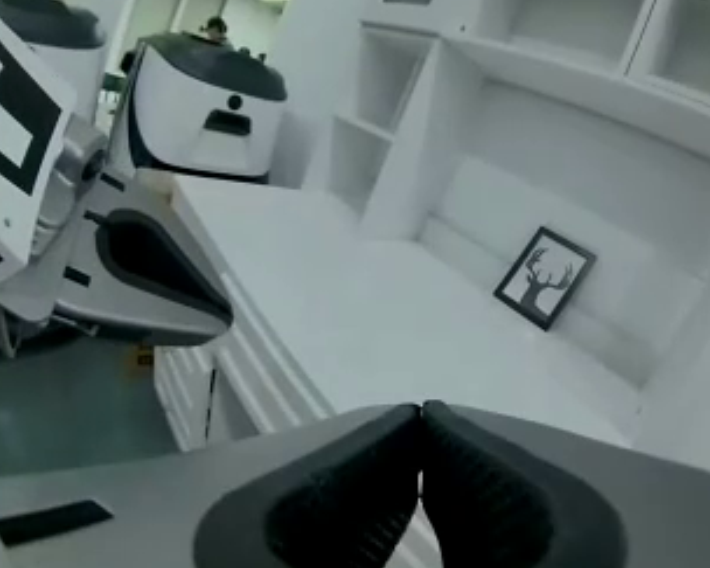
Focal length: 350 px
depth reading for point [297, 162]: 59.7 in
more distant of point [202, 326] / point [258, 262]: point [258, 262]
point [349, 445] distance from lens: 3.7 in
point [636, 433] observed depth: 18.4 in
Distance (point [185, 269], point [297, 162]): 55.3 in
